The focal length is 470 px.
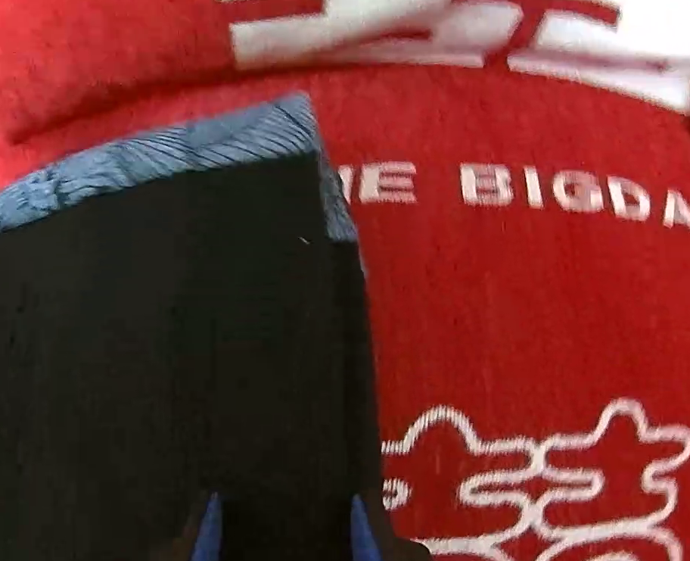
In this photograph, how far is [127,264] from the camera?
0.154 metres

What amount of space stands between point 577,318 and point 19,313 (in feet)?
0.785

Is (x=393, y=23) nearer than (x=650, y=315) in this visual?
No

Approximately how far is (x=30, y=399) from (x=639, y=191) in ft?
1.054

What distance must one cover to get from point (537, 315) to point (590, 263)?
46 mm

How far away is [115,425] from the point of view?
129 mm

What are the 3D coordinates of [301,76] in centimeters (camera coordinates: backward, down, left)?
(-29.1, -13.8, 2.4)

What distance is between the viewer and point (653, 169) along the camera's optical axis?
0.247 metres

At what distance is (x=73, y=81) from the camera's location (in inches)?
9.29

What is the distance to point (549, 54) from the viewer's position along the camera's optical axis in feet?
0.870

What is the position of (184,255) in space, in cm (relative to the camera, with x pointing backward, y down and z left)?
(-15.2, -1.0, 5.4)

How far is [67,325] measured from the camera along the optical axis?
0.148m

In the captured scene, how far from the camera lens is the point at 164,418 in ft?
0.422

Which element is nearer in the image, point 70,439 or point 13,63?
point 70,439

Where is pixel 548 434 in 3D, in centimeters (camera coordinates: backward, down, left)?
(-17.0, 5.7, -8.4)

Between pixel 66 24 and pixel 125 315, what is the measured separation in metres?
0.188

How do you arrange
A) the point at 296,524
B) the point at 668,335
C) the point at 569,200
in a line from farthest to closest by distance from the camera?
the point at 569,200 > the point at 668,335 > the point at 296,524

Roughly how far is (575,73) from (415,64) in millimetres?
115

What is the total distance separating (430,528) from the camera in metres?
0.154

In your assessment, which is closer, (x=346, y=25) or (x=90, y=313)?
(x=90, y=313)

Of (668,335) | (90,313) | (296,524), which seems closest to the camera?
(296,524)

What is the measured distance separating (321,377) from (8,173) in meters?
0.322

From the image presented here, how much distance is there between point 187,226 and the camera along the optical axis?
15.6 centimetres
